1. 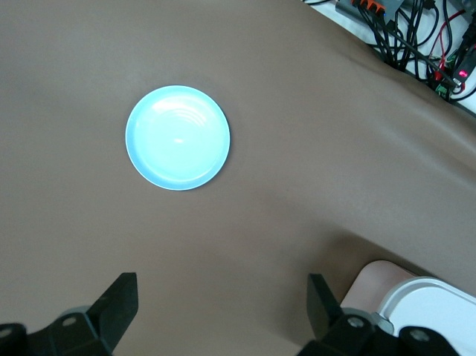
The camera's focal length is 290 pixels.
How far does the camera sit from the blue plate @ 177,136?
527 mm.
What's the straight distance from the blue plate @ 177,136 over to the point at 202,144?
48 mm.
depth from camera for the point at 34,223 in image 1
543 mm.
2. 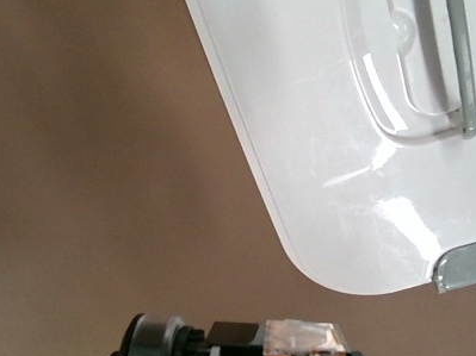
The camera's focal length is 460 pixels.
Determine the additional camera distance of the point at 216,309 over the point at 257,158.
241 mm.
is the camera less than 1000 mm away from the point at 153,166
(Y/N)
Y.
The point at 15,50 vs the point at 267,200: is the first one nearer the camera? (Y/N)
N.
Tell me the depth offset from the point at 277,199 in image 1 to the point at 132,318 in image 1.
-405 mm.
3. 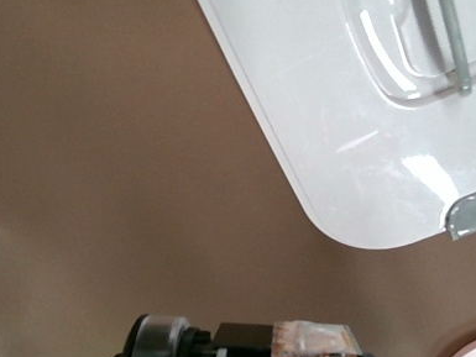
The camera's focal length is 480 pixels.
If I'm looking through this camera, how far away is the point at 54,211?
521 mm.
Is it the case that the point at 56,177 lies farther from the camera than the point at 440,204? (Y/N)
Y.
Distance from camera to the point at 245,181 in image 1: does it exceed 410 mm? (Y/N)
Y.
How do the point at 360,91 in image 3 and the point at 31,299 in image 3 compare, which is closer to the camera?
The point at 360,91 in image 3.
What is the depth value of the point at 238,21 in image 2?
237 mm.
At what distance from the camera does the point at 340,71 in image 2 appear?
242 mm.
